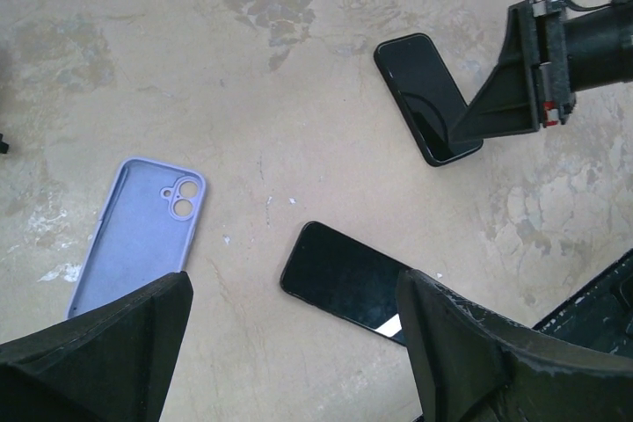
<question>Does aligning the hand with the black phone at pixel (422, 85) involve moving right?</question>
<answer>yes</answer>
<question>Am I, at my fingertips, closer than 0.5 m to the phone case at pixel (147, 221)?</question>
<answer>yes</answer>
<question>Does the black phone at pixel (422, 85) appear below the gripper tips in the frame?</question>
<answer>No.</answer>
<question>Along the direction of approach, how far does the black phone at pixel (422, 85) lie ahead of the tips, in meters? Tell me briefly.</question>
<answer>0.301 m along the approach axis.</answer>
